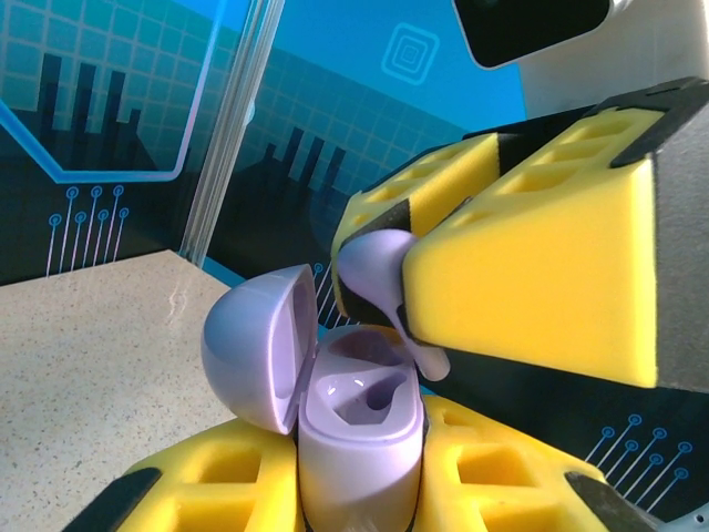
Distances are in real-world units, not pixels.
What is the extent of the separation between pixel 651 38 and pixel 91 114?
2.065ft

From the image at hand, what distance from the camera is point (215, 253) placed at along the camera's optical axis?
0.869 metres

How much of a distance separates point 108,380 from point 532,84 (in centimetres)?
52.0

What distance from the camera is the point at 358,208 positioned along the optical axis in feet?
0.327

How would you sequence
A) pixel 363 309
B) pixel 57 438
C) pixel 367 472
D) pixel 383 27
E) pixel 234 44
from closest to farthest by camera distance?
1. pixel 367 472
2. pixel 363 309
3. pixel 57 438
4. pixel 383 27
5. pixel 234 44

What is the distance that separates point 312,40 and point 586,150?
2.403 ft

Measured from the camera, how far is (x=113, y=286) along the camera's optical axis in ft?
2.123

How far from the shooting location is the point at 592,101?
12.6 centimetres

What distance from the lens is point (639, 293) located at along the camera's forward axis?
6.2cm

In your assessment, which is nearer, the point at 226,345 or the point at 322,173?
the point at 226,345

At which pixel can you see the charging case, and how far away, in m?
(360, 443), 0.061 m

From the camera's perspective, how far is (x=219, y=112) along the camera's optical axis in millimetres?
762

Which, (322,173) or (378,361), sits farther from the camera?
(322,173)

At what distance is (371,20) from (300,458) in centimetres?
73.4

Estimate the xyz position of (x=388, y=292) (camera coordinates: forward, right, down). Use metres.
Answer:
(0.073, 0.006, 0.004)

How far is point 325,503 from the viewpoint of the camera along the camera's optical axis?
64 millimetres

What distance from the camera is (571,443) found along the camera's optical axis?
68.1 cm

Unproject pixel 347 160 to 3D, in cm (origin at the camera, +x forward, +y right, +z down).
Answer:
(73.1, -1.2, -17.8)
